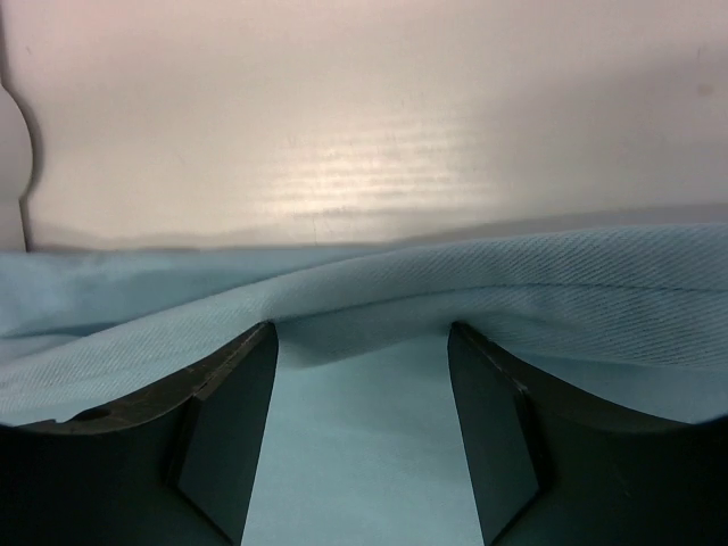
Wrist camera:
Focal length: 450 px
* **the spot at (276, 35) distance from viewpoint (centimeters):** 16.5
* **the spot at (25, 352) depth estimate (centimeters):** 20.4
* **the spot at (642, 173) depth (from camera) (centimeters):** 14.1
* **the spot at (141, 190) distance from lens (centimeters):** 19.6
